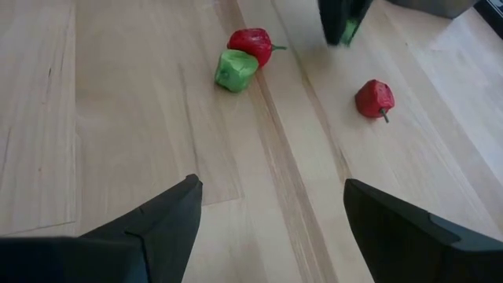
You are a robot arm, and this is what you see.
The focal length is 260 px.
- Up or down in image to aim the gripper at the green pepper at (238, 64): Up
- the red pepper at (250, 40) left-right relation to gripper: Left
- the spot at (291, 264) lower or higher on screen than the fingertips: Lower
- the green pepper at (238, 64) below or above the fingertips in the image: Above
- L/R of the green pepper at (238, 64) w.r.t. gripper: Left
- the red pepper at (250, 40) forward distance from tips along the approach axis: 5.0 inches
